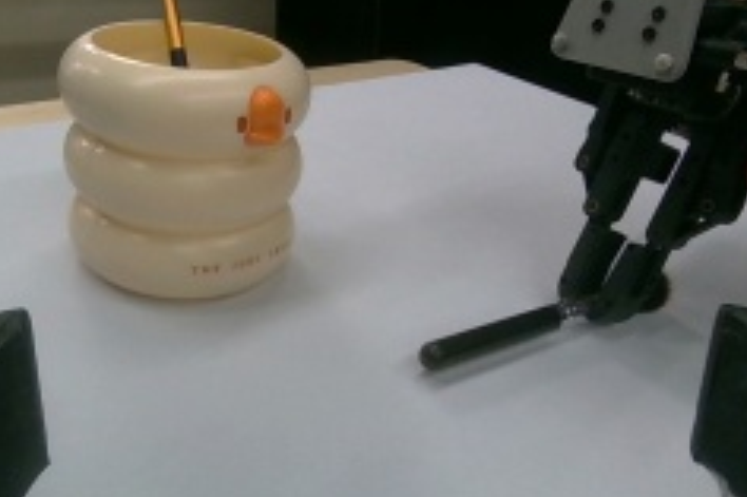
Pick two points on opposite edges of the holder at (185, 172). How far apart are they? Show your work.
Real size ≈ 9.6 cm
Edge pixels: (64, 158), (299, 158)
Size in pixels = 299 - 64 = 235 px
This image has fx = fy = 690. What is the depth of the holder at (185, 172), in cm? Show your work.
Depth = focal length * real size / size in pixels = 690 * 9.6 / 235 = 28.2 cm
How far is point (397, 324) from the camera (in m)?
0.303
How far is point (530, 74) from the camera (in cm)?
123.3
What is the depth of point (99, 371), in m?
0.255
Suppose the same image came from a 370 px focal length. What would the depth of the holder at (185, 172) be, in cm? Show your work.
Depth = focal length * real size / size in pixels = 370 * 9.6 / 235 = 15.1 cm
